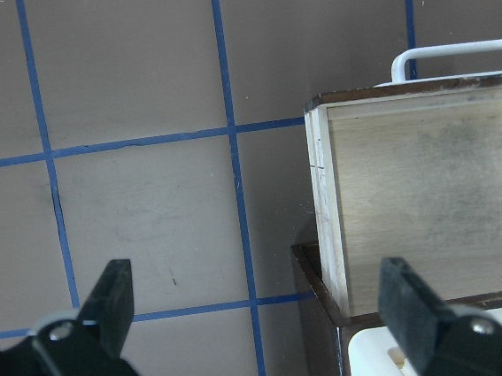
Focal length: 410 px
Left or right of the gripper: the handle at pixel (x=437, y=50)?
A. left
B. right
B
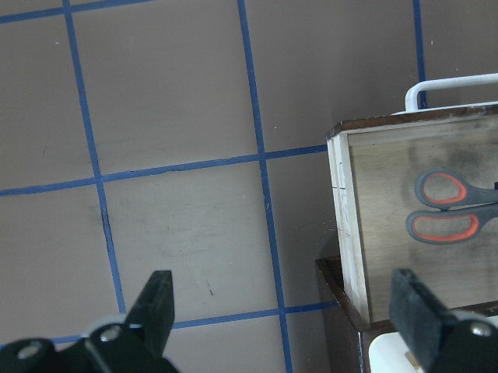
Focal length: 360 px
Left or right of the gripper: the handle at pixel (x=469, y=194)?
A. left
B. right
B
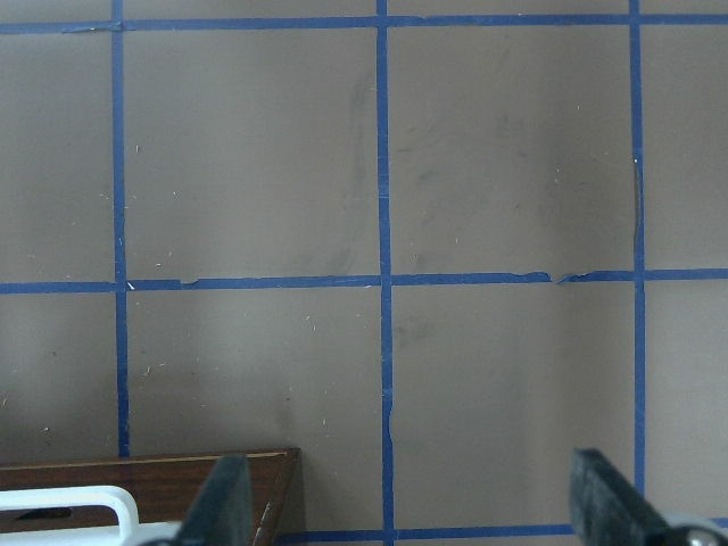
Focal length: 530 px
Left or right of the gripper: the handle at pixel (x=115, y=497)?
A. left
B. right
A
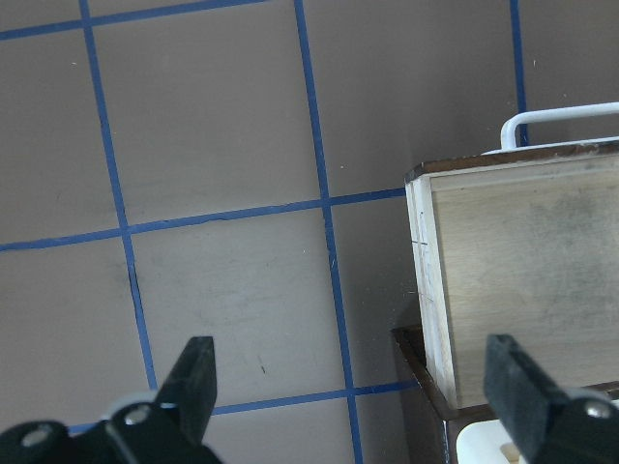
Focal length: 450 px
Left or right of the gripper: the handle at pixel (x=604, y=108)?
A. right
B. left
A
